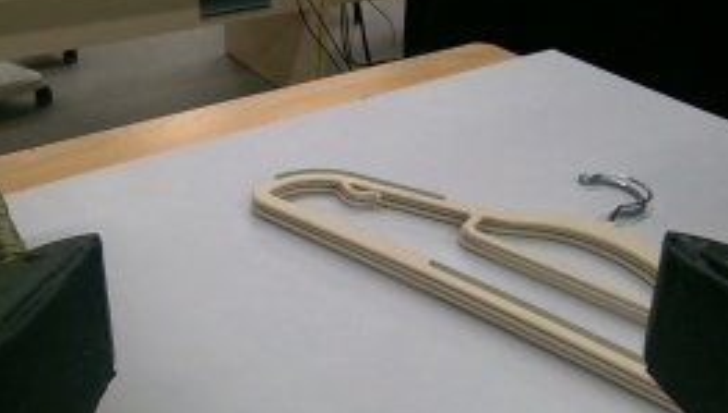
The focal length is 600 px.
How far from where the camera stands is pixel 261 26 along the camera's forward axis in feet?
6.57

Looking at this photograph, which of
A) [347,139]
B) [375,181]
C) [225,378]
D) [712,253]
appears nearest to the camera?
[712,253]

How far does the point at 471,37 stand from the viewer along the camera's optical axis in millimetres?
1568

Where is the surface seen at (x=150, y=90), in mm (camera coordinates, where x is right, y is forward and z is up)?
(-701, 1934, 382)

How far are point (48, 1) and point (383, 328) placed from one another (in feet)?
4.32

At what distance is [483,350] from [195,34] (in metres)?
2.30

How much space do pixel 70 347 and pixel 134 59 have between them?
226.0 cm

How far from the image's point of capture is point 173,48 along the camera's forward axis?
7.312 feet

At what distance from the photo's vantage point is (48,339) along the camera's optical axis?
71mm

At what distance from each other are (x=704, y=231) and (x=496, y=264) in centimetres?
16.5

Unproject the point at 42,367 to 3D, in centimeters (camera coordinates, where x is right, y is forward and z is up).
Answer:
(-3.9, 6.9, -2.0)

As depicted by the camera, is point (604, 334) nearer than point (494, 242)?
Yes

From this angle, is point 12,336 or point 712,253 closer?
point 12,336

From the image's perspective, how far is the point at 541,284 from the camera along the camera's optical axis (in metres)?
0.38

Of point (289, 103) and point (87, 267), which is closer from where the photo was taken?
point (87, 267)

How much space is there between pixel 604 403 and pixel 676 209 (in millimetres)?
218

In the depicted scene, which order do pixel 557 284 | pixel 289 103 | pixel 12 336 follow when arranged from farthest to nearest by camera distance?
pixel 289 103
pixel 557 284
pixel 12 336

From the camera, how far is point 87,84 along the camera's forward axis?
6.306ft

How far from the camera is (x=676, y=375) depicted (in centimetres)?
9.2

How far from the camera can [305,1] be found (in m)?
1.72

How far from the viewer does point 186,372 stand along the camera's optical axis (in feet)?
0.96

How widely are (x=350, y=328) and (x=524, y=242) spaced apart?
0.486ft

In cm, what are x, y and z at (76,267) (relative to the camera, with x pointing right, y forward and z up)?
(-4.0, 7.9, -0.8)
